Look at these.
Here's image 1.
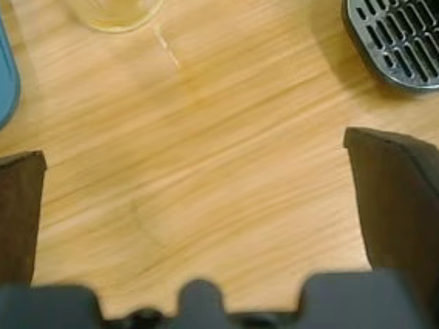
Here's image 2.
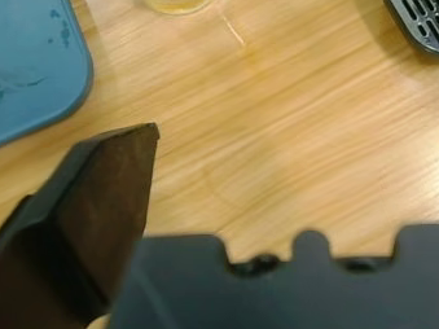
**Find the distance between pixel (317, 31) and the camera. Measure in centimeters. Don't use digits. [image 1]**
Twenty-eight centimetres

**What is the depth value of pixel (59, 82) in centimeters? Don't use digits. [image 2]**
Twenty-eight centimetres

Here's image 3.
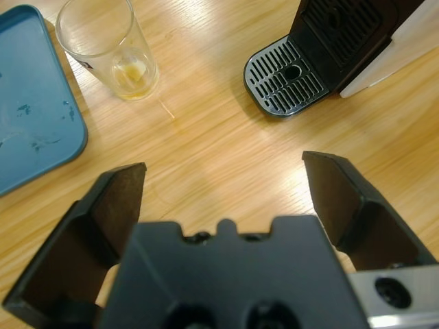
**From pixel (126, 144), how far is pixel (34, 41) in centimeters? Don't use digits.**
Nineteen centimetres

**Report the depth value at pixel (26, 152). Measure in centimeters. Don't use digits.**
Twenty-four centimetres

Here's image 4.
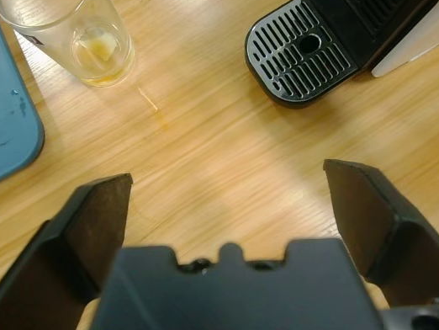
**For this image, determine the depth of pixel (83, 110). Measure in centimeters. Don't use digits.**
Twenty-four centimetres

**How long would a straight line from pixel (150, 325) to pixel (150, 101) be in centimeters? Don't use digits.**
Twenty-three centimetres

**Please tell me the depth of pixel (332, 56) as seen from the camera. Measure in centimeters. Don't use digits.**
Twenty-two centimetres

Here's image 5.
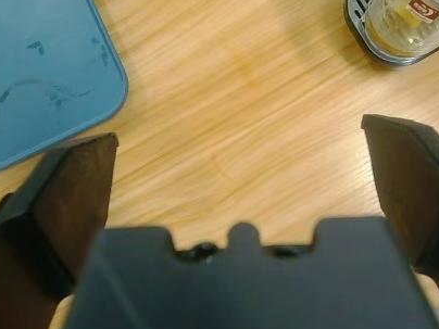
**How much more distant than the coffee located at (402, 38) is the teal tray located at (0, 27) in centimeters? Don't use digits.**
Ten centimetres

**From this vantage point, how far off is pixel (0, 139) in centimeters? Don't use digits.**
Thirty centimetres

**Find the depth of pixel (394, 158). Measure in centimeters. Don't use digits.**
Ten centimetres

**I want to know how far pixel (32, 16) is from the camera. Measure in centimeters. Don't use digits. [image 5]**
Thirty centimetres

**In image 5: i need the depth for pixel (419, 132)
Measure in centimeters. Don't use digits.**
Nine centimetres

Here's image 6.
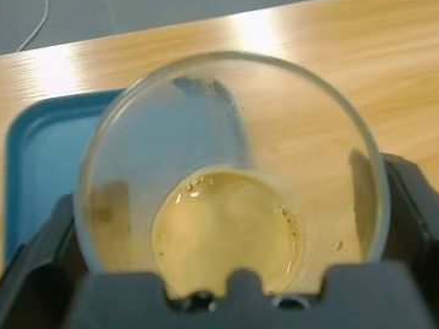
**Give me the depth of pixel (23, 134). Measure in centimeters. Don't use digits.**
Twenty-seven centimetres

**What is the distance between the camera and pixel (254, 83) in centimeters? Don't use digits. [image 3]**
Twenty-three centimetres

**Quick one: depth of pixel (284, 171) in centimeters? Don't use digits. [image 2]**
Twenty-five centimetres

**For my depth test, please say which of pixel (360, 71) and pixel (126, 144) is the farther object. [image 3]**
Pixel (126, 144)

